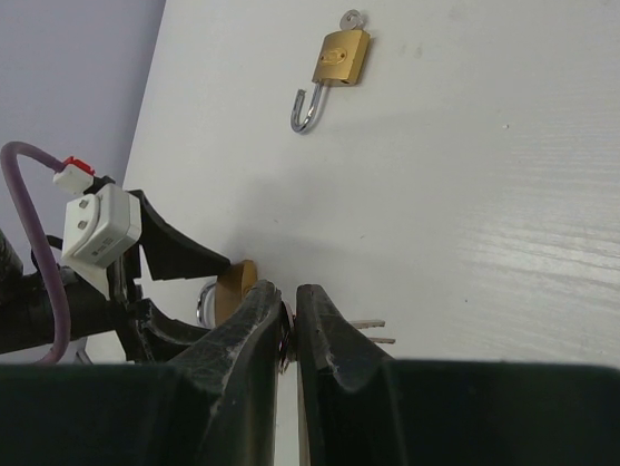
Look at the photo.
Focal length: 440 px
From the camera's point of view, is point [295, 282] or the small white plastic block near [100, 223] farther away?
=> point [295, 282]
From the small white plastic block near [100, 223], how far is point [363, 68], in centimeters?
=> approx. 22.4cm
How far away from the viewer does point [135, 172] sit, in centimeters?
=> approx. 74.9cm
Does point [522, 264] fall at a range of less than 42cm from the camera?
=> yes
